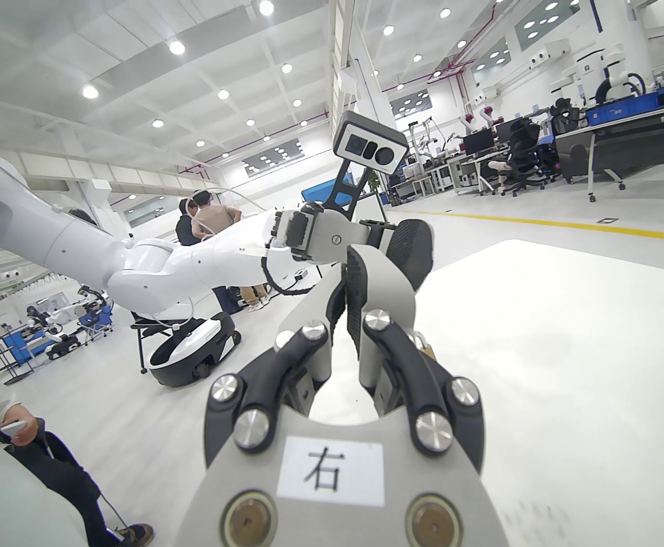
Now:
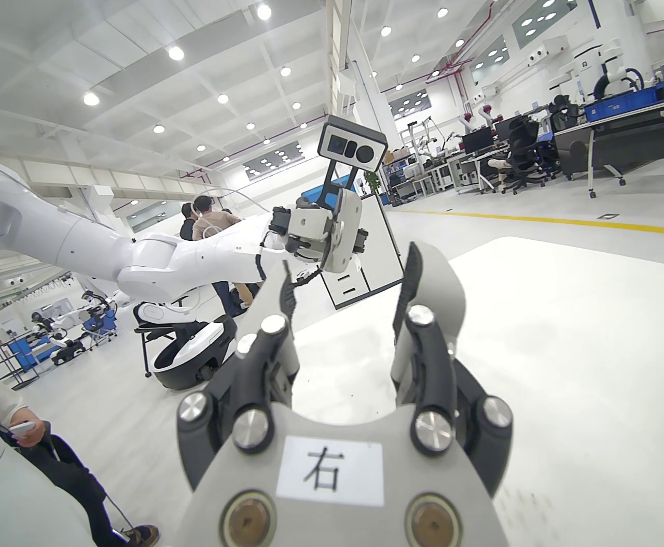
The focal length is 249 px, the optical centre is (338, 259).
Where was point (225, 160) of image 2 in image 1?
[225, 156]
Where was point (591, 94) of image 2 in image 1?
[593, 98]
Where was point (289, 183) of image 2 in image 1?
[288, 181]
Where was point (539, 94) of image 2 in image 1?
[540, 96]
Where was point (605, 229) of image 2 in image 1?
[604, 233]
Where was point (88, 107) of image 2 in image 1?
[87, 100]
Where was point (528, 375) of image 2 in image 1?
[541, 384]
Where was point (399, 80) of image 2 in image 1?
[401, 80]
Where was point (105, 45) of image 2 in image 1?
[105, 37]
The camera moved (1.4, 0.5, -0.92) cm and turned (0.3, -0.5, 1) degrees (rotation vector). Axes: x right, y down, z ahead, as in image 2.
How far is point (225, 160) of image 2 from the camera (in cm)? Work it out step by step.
Match in image 1: (225, 156)
Lens distortion: small
With the camera's turn undone = (225, 156) rotated by (-0.3, 0.5, -1) degrees = (226, 160)
Disparity in x = 226 - 225 = 1 px, too small to triangulate
Depth by eye: about 706.4 cm
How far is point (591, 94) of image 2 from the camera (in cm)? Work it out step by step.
Match in image 1: (593, 98)
Lens distortion: too large to triangulate
Depth by eye: about 300.6 cm
